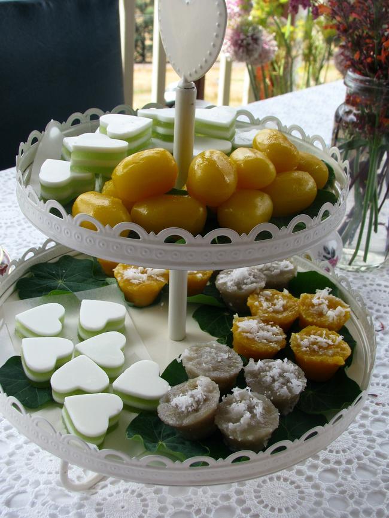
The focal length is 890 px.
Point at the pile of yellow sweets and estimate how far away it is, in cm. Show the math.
Position in the image: (208, 188)
Edge pixels: (73, 204), (327, 173)
Span in pixels = √((327 - 73)² + (204 - 173)²) = 256 px
Actual span ≈ 16.4 cm
Distance = focal length × actual span / span in pixels = 890 × 16.4 / 256 = 57.0 cm
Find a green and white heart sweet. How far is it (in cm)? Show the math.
Position in the image: (94, 153)
Edge pixels: (62, 151), (126, 155)
Span in pixels = √((126 - 62)² + (155 - 151)²) = 64 px
Actual span ≈ 4.4 cm
Distance = focal length × actual span / span in pixels = 890 × 4.4 / 64 = 61.2 cm
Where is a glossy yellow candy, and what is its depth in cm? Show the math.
Position in the image: (170, 213)
Edge pixels: (131, 212), (206, 215)
Span in pixels = √((206 - 131)² + (215 - 212)²) = 75 px
Actual span ≈ 4.7 cm
Distance = focal length × actual span / span in pixels = 890 × 4.7 / 75 = 55.8 cm
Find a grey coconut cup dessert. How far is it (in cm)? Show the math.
Position in the image: (191, 407)
Edge pixels: (173, 427), (213, 381)
Span in pixels = √((213 - 173)² + (427 - 381)²) = 61 px
Actual span ≈ 4.0 cm
Distance = focal length × actual span / span in pixels = 890 × 4.0 / 61 = 58.4 cm
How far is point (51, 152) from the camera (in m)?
0.670
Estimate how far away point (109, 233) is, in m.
0.541
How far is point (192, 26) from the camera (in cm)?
55.8
